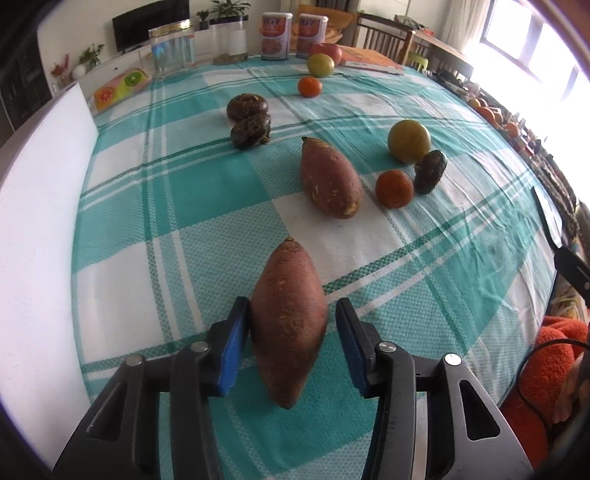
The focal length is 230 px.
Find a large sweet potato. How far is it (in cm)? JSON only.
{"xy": [290, 309], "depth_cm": 9.7}
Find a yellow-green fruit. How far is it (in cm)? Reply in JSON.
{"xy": [408, 139], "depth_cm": 18.6}
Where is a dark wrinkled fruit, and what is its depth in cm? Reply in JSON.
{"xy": [250, 132], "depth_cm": 18.1}
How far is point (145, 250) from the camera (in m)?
0.140
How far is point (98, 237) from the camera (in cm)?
14.0
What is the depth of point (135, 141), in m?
0.205
